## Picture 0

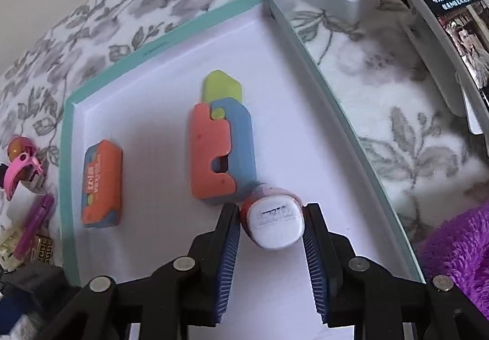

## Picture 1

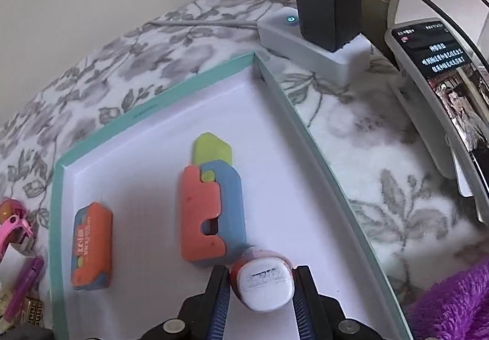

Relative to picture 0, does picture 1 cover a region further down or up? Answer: up
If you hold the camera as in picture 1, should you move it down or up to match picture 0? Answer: down
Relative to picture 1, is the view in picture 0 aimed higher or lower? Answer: lower
